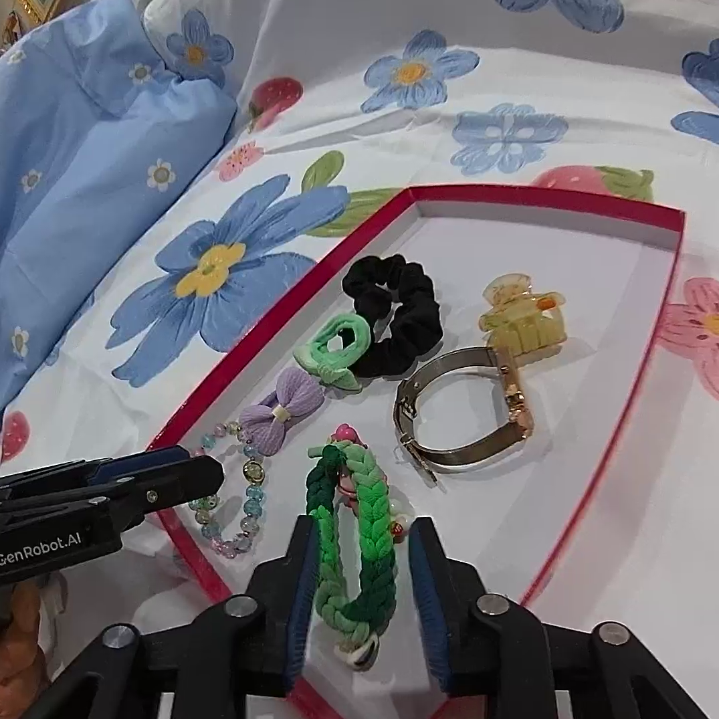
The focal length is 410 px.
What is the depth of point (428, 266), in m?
0.257
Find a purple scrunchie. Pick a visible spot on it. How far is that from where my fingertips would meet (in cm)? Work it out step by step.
Where the fingertips would meet: at (360, 535), depth ≈ 12.9 cm
Purple scrunchie: at (294, 398), depth ≈ 21.9 cm
Forward = object depth - fingertip depth = 21.9 - 12.9 = 9.0 cm
Right of the fingertips ≈ -3.5 cm
Down from the fingertips ≈ -4.9 cm
Total distance = sqrt(forward^2 + right^2 + down^2) = sqrt(9.0^2 + (-3.5)^2 + (-4.9)^2) = 10.8 cm
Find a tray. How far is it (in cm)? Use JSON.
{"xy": [506, 513], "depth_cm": 14.6}
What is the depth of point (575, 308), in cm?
18.6
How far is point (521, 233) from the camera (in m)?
0.238
